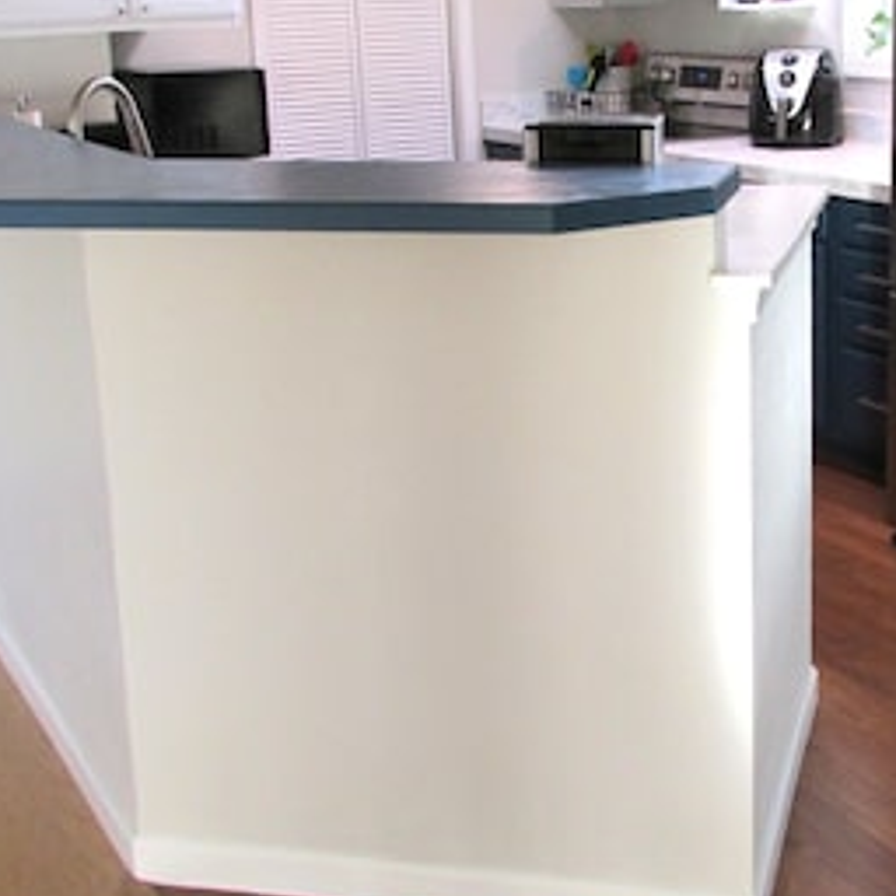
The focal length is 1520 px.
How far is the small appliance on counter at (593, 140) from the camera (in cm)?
238.5
